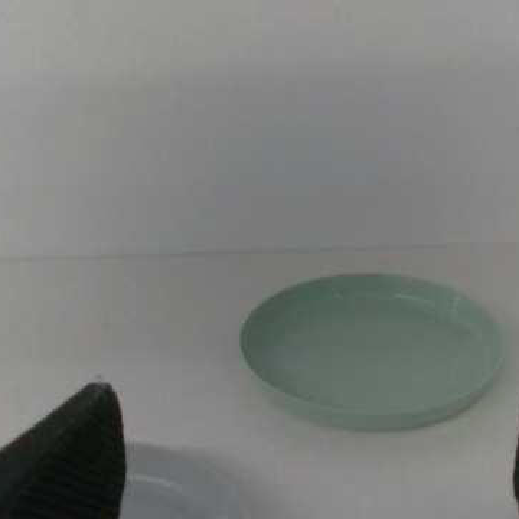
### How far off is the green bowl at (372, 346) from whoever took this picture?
49.4 cm

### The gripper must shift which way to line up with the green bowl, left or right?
right

